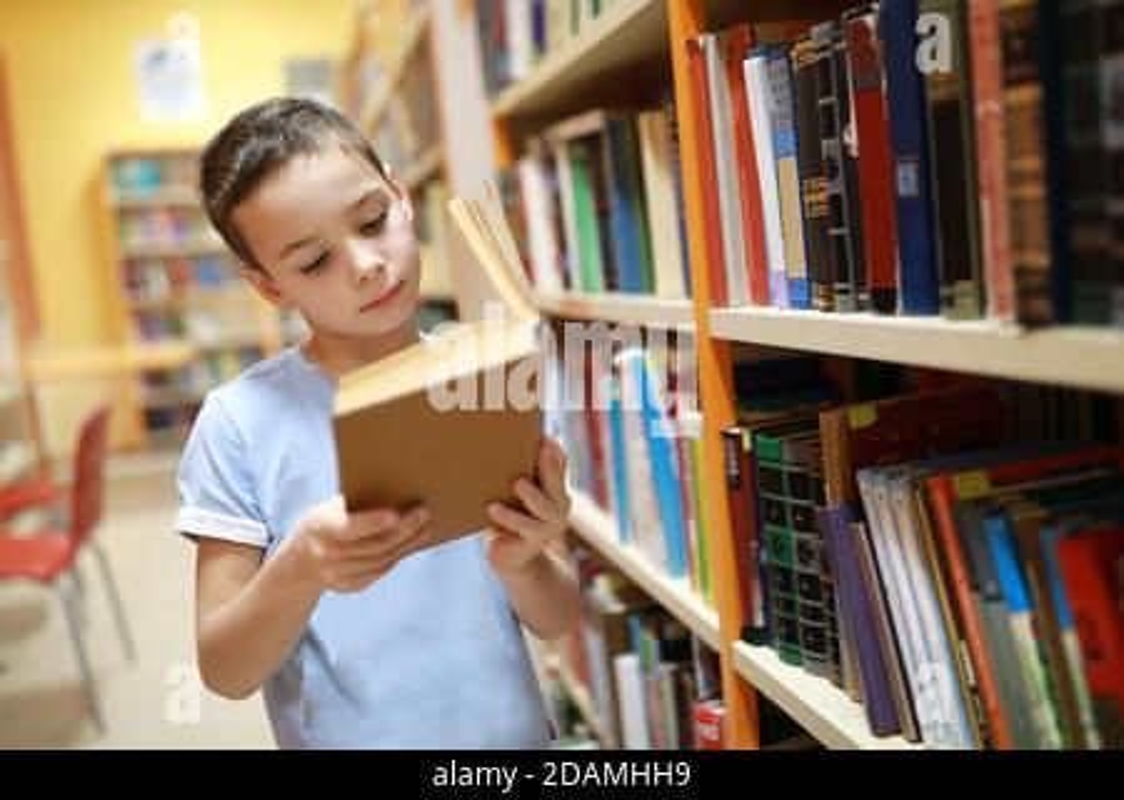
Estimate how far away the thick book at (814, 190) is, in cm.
89.2
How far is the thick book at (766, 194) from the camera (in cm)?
97.3
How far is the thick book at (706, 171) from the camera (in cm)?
104.6
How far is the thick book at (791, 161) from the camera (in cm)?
94.1
